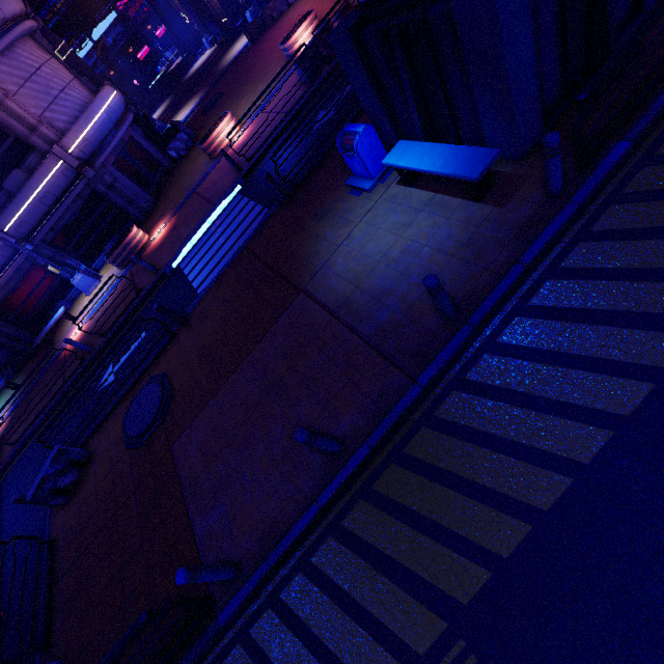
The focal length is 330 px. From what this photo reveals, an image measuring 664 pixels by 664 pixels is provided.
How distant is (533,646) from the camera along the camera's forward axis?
3463 millimetres

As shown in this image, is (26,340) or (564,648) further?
(26,340)

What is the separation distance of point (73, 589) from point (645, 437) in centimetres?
1138

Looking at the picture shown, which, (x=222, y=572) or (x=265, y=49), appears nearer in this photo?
(x=222, y=572)

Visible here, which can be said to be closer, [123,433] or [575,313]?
[575,313]

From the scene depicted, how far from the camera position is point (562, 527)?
3750 millimetres

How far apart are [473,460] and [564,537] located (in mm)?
1199

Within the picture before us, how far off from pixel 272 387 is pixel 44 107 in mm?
18569

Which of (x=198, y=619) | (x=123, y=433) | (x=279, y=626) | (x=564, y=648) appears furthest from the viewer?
(x=123, y=433)

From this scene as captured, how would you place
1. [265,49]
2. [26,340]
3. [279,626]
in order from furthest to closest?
[265,49] > [26,340] > [279,626]

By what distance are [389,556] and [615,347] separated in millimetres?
4067

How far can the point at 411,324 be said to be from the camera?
5.86 m

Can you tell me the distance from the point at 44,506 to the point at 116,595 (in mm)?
6157

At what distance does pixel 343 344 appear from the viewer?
651 cm

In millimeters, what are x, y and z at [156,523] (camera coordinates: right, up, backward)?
(-3797, -4133, -7168)

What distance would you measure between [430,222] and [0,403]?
956 inches

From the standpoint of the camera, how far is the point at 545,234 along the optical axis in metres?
5.23

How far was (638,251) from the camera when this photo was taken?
15.0ft

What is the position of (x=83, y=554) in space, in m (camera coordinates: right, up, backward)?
(-6.05, -5.42, -8.09)

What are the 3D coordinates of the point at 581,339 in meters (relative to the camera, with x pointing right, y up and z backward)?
(3.37, -0.11, -4.48)

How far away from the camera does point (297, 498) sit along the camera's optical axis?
18.2ft

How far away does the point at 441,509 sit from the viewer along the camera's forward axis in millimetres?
4488

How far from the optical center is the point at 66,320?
60.9 ft
